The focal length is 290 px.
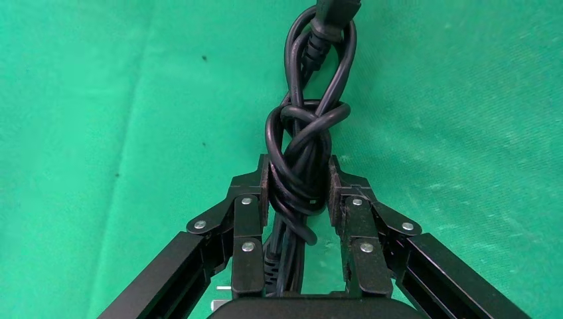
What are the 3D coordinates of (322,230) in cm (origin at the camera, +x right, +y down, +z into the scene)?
(2.6, 4.3, 18.3)

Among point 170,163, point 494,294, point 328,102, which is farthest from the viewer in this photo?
point 170,163

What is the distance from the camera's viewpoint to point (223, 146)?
7.27 inches

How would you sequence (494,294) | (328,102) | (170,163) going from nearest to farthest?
(494,294)
(328,102)
(170,163)

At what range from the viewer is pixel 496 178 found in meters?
0.160

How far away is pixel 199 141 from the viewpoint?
18.7cm

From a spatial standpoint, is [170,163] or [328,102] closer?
[328,102]

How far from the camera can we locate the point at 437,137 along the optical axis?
0.163 meters

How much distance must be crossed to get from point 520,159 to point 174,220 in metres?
0.214

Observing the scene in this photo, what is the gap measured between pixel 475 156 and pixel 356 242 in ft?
0.355

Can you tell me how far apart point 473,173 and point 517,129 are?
0.032 metres

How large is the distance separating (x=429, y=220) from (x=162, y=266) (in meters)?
0.149

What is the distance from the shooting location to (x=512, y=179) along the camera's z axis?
0.159 meters

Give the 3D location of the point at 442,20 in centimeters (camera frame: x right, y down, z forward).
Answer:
(8.5, -7.5, 15.2)

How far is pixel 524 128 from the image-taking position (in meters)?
0.154

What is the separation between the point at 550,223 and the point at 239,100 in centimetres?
18.9

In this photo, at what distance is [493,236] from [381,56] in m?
0.122

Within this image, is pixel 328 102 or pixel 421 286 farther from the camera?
pixel 328 102

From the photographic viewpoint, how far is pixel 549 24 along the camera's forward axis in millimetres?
144

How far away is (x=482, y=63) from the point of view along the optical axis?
0.152 metres

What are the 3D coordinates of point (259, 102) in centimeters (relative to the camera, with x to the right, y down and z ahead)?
(-1.4, -3.7, 17.5)

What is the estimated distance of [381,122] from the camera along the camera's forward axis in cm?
16.7

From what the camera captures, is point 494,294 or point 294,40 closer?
point 494,294
